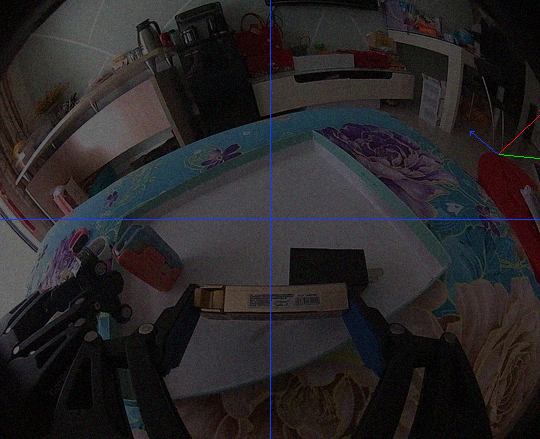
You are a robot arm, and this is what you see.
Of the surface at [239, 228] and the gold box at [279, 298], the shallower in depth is the gold box at [279, 298].
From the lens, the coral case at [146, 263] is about 0.157 metres away.
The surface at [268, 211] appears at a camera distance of 0.218 metres.
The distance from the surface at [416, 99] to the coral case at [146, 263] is 2.323 metres.
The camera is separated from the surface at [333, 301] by 0.096 metres.
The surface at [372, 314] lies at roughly 0.079 metres from the camera.
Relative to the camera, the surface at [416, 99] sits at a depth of 1.308 metres.
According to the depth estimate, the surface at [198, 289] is 0.103 metres from the camera.
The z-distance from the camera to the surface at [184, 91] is 1.075 metres.
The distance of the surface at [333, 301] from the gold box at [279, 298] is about 0.027 metres.
